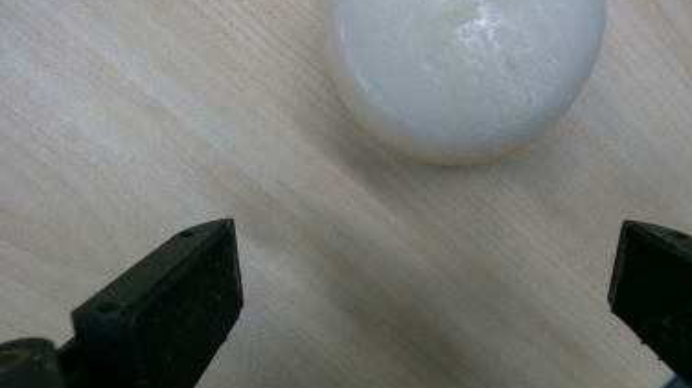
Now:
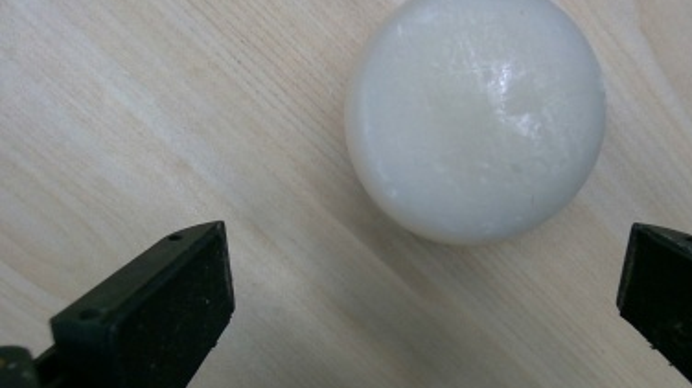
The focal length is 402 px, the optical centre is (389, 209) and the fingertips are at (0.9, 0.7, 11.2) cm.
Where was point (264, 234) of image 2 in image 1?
[249, 177]
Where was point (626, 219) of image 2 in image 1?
[634, 140]
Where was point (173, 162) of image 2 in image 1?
[147, 105]
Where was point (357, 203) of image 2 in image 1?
[345, 137]
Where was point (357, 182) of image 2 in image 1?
[344, 114]
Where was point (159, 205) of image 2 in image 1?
[135, 151]
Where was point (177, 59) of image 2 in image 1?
out of view
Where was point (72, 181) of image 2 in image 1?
[40, 130]
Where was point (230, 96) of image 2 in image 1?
[202, 30]
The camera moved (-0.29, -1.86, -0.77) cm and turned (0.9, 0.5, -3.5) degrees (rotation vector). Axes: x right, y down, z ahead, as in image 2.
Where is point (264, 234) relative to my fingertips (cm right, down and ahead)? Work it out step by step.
In image 1: (249, 177)
Lens distortion: small
With the camera's turn undone = (249, 177) rotated by (-0.9, -0.5, 3.5) degrees = (247, 175)
Parallax in y = 175 - 234 = -59 px
Pixels from centre = 175 - 209 = -34 px
Depth = (focal length · move down - pixels from centre · move ahead) / parallax = (402 · (-1.86) - (-34) · (-0.77)) / (-59) = (-747.72 - 26.18) / (-59) = -773.9 / (-59) = 13.1 cm
Right of the camera = (x - centre x) · depth / focal length = (264 - 389) · 13.1 / 402 = -4.1 cm
Down from the camera = (y - centre y) · depth / focal length = (234 - 209) · 13.1 / 402 = 0.8 cm
Offset = (right, down, depth) - fingertips = (-4.1, 0.8, 13.1) - (0.9, 0.7, 11.2) = (-5.0, 0.1, 1.9) cm
Between the fingers? no
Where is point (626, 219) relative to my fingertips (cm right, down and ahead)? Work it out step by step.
In image 1: (634, 140)
Lens distortion: small
With the camera's turn undone = (634, 140) rotated by (-0.9, -0.5, 3.5) degrees = (632, 162)
Parallax in y = 162 - 219 = -57 px
Pixels from centre = 162 - 209 = -47 px
Depth = (focal length · move down - pixels from centre · move ahead) / parallax = (402 · (-1.86) - (-47) · (-0.77)) / (-57) = (-747.72 - 36.19) / (-57) = -783.91 / (-57) = 13.8 cm
Right of the camera = (x - centre x) · depth / focal length = (626 - 389) · 13.8 / 402 = 8.1 cm
Down from the camera = (y - centre y) · depth / focal length = (219 - 209) · 13.8 / 402 = 0.3 cm
Offset = (right, down, depth) - fingertips = (8.1, 0.3, 13.8) - (0.9, 0.7, 11.2) = (7.2, -0.4, 2.6) cm
Between the fingers? no
